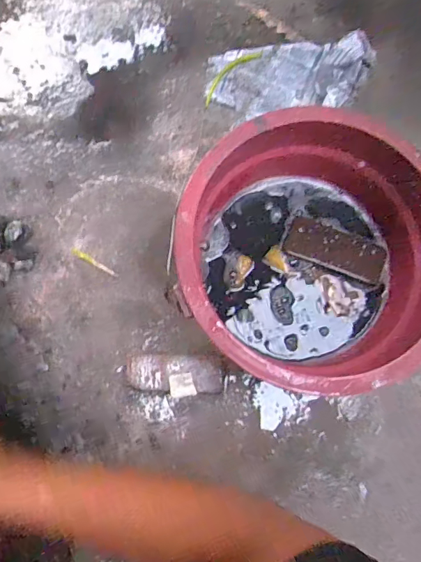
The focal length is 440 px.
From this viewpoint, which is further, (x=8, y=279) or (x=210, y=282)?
(x=8, y=279)

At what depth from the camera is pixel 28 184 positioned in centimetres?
64.0

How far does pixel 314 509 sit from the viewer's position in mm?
560

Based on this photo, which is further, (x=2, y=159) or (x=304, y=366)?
(x=2, y=159)

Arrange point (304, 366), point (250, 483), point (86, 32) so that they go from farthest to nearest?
point (86, 32) > point (250, 483) > point (304, 366)

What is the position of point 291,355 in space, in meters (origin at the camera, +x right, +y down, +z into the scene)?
(0.089, 0.083, 0.488)

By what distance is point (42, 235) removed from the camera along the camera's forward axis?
0.622 meters

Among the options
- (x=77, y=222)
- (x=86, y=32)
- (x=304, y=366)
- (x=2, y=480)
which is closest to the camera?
(x=2, y=480)

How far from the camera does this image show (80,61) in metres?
0.683

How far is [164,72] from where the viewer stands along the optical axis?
0.688 meters

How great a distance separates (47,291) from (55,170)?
182 mm

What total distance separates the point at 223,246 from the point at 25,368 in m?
0.308

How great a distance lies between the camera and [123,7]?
71.2cm

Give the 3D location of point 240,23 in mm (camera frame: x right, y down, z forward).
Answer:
(50, -421, 720)

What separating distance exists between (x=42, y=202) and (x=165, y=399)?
33.0 centimetres

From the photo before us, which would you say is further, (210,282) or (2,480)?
(210,282)

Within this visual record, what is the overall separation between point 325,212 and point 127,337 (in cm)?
30.2

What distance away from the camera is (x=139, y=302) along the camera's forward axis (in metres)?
0.606

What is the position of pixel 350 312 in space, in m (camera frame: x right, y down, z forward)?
(0.157, 0.036, 0.495)

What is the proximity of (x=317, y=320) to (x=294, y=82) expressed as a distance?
1.346ft

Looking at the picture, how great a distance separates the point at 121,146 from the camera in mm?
658

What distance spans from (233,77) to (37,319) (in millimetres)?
474

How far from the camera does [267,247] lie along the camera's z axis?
51.9cm
